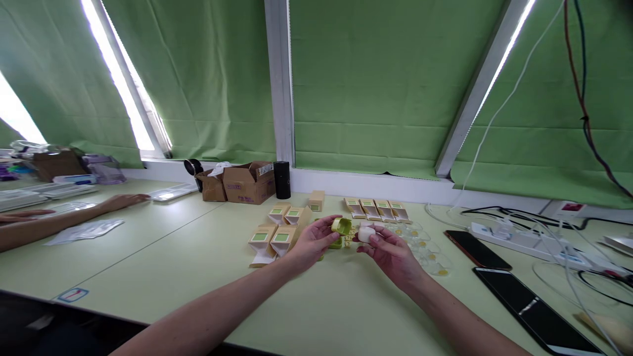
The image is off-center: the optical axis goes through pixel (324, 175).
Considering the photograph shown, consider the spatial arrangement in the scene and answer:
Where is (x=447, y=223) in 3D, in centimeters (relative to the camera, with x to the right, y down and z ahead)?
(44.4, 22.9, 57.4)

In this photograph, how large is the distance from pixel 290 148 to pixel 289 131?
0.10 meters

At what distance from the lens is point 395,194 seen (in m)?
0.73

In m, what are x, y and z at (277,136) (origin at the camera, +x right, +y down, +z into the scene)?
(-0.229, -0.252, 0.753)

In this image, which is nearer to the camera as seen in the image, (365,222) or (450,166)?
(365,222)

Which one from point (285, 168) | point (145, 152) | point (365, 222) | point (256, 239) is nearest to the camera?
point (256, 239)

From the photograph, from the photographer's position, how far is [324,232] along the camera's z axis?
377 mm

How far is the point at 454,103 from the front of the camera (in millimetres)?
645

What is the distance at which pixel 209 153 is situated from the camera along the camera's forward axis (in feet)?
2.94

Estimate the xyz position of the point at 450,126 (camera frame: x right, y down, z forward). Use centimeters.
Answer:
(55.3, -29.0, 69.7)

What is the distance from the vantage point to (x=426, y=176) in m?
0.75

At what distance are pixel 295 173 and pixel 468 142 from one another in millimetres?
772

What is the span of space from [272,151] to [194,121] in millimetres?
452

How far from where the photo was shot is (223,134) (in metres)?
0.81

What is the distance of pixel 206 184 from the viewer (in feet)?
2.19

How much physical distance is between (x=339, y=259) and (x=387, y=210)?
0.30m

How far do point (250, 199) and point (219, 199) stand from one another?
0.469 feet

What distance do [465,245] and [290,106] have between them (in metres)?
0.91

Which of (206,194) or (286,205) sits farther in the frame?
(206,194)

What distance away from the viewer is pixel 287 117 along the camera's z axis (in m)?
0.70

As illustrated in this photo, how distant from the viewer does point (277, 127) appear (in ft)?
2.41

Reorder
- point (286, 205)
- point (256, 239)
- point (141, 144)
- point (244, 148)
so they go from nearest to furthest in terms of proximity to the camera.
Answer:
point (256, 239) < point (286, 205) < point (244, 148) < point (141, 144)

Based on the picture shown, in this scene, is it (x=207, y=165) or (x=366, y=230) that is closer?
(x=366, y=230)
